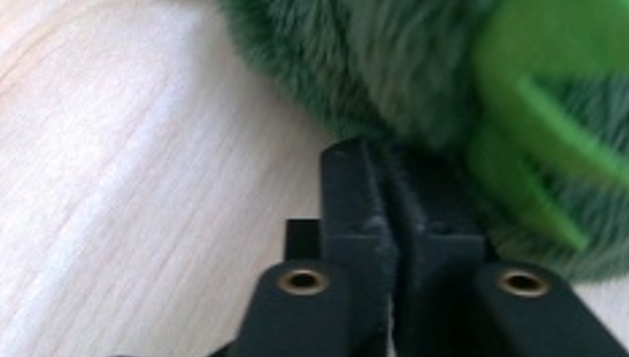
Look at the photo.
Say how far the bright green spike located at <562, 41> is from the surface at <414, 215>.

0.03 m

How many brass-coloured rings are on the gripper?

Two rings.

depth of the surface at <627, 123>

0.08 m

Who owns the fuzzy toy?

Can't tell from the photo.

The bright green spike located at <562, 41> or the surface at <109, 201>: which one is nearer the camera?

the bright green spike located at <562, 41>

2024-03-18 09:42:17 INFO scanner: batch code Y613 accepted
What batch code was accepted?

The batch code accepted was Y613.

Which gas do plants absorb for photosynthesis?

Plants absorb carbon dioxide for photosynthesis.

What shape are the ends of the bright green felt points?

They taper to a point.

